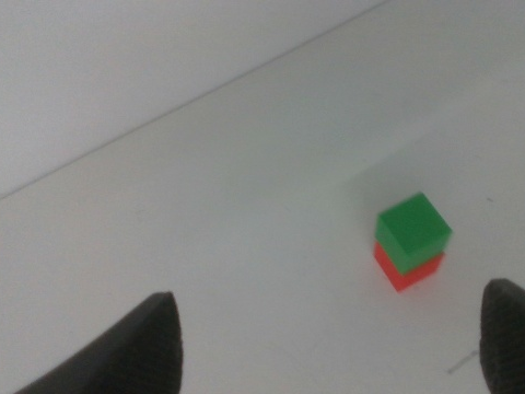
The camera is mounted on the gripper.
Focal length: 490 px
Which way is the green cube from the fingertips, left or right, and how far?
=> right by 0.081m
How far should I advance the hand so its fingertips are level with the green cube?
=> 0.299m
